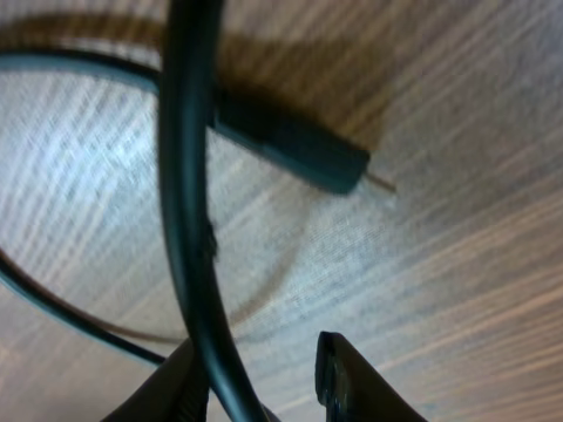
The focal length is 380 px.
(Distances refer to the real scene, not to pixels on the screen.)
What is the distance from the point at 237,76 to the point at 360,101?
0.093 ft

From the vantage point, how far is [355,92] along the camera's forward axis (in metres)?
0.085

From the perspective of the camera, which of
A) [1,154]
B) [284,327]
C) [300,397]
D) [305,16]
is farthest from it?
[300,397]

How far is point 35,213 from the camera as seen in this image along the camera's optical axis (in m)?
0.122

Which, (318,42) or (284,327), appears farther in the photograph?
(284,327)

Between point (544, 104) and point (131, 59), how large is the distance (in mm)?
91

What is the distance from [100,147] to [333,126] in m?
0.063

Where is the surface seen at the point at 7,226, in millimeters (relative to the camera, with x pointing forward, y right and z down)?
(128, -95, 6)

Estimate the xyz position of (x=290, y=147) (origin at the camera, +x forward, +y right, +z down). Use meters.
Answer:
(0.090, 0.002, -0.015)

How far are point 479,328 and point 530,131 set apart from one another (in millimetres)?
76

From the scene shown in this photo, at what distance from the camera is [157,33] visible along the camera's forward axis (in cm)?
8.1

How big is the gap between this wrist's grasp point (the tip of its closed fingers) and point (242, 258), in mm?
36

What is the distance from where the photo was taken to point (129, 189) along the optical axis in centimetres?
11.0

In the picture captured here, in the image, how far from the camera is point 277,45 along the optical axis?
8.0 cm

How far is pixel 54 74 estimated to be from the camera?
9.0cm

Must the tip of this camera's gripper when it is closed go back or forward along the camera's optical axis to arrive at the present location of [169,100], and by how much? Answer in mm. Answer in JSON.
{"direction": "back", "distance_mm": 17}

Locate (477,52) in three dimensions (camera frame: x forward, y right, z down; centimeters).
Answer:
(7.7, 3.9, -3.2)

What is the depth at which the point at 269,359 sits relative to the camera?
163 millimetres

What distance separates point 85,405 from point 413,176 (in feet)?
0.770

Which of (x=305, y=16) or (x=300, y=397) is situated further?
(x=300, y=397)

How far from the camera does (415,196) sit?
101mm

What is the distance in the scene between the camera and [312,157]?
9.1 centimetres

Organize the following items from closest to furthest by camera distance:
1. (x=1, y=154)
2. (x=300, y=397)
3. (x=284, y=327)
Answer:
(x=1, y=154)
(x=284, y=327)
(x=300, y=397)

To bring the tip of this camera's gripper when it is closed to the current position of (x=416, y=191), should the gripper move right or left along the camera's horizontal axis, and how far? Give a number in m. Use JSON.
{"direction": "right", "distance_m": 0.039}

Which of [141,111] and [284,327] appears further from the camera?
[284,327]

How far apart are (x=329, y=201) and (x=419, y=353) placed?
8.1 cm

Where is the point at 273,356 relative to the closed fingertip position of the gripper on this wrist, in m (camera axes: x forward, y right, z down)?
(0.067, 0.000, 0.027)
